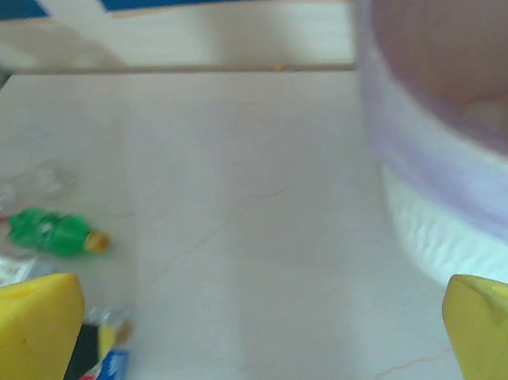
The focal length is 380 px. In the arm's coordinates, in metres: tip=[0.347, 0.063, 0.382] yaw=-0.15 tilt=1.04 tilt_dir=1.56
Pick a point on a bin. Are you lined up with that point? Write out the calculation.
Bin: pixel (454, 5)
Where the gripper would land, going straight down: (343, 369)
Offset right in the image: about 0.143 m
Offset up in the image: about 0.279 m
Image right, in the arm's axes = (cos(yaw), sin(yaw)) = (cos(-0.15), sin(-0.15)) = (0.989, -0.149)
Image up, in the arm's axes = (-sin(yaw), cos(yaw)) = (0.149, 0.989)
Move = offset right * image right + offset up * image up = 0.143 * (0.989, -0.149) + 0.279 * (0.149, 0.989) = (0.183, 0.255) m
New position = tip + move = (0.347, 0.063) + (0.183, 0.255) = (0.530, 0.318) m
Length of the move = sqrt(0.183^2 + 0.255^2) = 0.314 m
Lined up (within 0.02 m)? 0.314 >= 0.02, so no
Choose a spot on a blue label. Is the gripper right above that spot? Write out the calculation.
Blue label: pixel (107, 374)
Where the gripper would land, going straight down: (343, 369)
Offset right in the image: about -0.254 m
Offset up in the image: about -0.005 m
Image right, in the arm's axes = (cos(yaw), sin(yaw)) = (cos(-0.15), sin(-0.15)) = (0.989, -0.149)
Image up, in the arm's axes = (-sin(yaw), cos(yaw)) = (0.149, 0.989)
Move = offset right * image right + offset up * image up = -0.254 * (0.989, -0.149) + (-0.005) * (0.149, 0.989) = (-0.252, 0.033) m
New position = tip + move = (0.347, 0.063) + (-0.252, 0.033) = (0.095, 0.096) m
Length of the move = sqrt((-0.252)^2 + 0.033^2) = 0.254 m
Lined up (within 0.02 m)? 0.254 >= 0.02, so no
